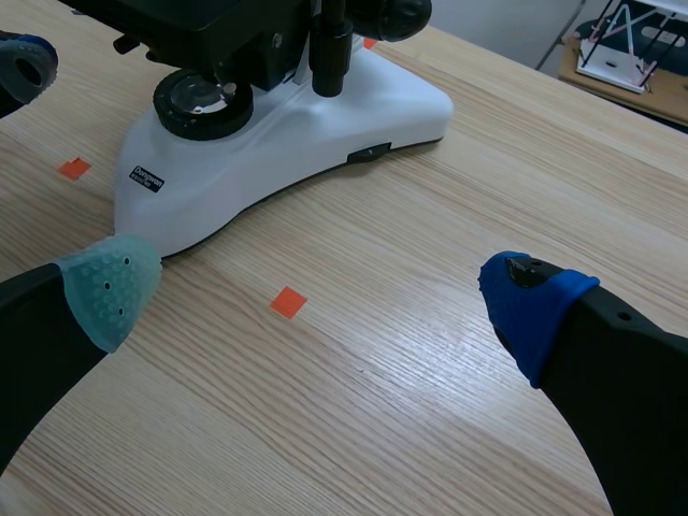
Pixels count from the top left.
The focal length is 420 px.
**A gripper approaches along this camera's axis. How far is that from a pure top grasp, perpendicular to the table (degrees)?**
about 30 deg

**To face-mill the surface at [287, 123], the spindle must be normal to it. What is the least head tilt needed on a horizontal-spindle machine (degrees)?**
about 52 deg

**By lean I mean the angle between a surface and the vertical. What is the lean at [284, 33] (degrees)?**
about 23 deg

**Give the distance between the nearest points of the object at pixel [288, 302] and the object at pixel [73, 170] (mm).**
about 195 millimeters

